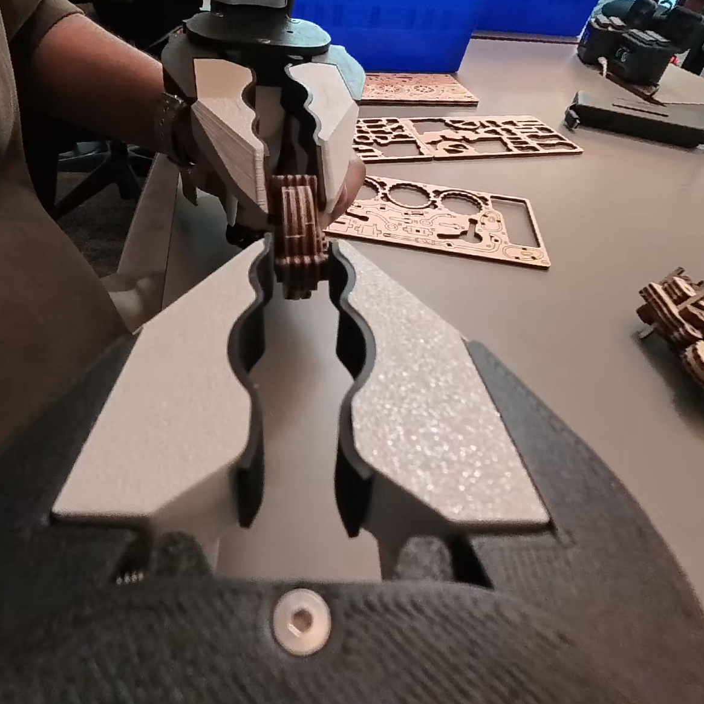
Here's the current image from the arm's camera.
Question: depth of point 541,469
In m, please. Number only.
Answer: 0.076

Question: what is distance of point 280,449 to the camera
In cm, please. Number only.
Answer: 22.2

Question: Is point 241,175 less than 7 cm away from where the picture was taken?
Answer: nope

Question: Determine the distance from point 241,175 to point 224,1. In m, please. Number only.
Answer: 0.145

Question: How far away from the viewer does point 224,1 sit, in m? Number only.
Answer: 0.230

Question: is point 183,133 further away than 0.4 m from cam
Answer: nope

